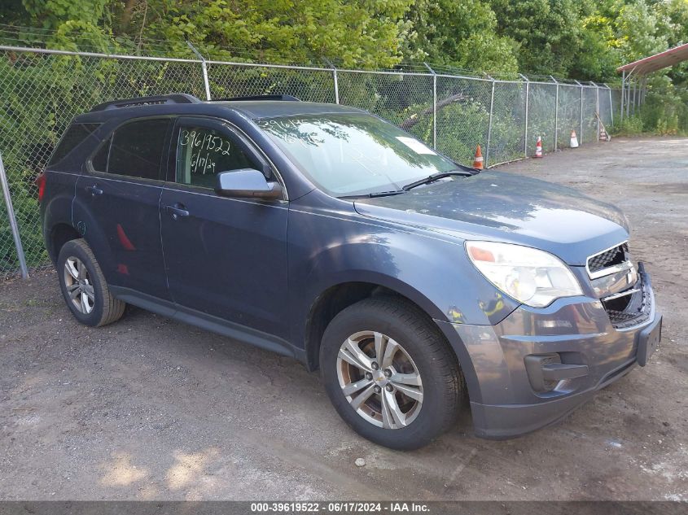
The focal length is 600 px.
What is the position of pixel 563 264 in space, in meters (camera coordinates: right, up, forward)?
(1.04, -0.03, 2.87)

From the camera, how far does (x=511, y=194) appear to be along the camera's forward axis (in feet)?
11.8

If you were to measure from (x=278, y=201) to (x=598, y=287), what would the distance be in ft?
5.88

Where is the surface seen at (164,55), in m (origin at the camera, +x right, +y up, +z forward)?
(-2.71, 3.04, 9.11)

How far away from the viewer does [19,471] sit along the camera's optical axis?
10.5 feet

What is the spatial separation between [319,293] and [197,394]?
4.22ft

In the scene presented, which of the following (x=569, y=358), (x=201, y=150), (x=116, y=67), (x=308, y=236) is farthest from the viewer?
(x=116, y=67)

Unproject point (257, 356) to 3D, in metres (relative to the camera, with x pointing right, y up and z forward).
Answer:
(-0.65, -0.75, 4.55)

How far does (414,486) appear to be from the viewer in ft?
9.68

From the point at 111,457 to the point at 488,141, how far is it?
1364 centimetres

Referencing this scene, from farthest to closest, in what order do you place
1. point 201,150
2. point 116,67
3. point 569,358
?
point 116,67 > point 201,150 > point 569,358

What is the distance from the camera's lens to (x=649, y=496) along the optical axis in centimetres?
280

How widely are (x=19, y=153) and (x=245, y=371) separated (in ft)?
14.9

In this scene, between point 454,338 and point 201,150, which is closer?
point 454,338

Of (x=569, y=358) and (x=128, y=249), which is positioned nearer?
(x=569, y=358)

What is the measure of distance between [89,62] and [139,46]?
58.2 inches

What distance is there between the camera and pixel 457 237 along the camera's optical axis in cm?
291

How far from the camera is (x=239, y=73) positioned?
912cm

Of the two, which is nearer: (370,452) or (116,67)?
(370,452)

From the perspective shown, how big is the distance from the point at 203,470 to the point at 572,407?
1.88 meters

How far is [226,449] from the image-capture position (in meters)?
3.34

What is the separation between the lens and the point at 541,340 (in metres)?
2.74

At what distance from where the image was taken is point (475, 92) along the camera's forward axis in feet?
48.2
